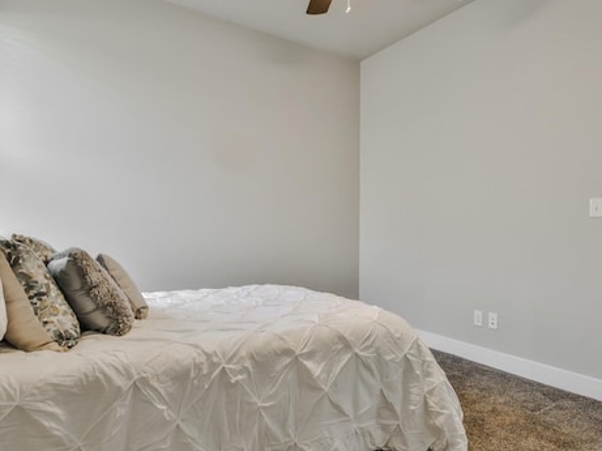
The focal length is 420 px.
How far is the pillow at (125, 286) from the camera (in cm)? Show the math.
Opposite edges: (104, 253), (146, 318)
Real span ≈ 36.7 cm
Span in the image = sqrt((146 - 104)^2 + (318 - 253)^2) = 77 px
Depth = focal length * real span / span in the image = 420 * 36.7 / 77 = 200.2 cm
